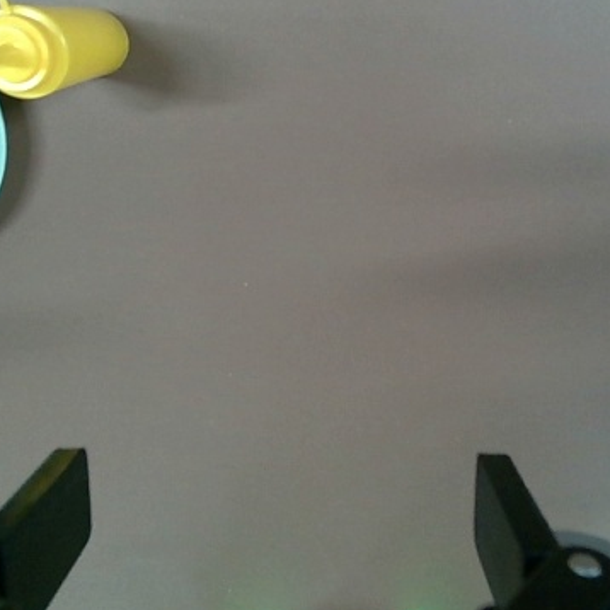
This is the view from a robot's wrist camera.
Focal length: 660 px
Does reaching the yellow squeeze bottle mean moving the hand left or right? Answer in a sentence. The lateral correction needed for the yellow squeeze bottle is to the left.
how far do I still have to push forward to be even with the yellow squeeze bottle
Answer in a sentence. The along-axis distance from the fingertips to the yellow squeeze bottle works out to 18.4 cm.
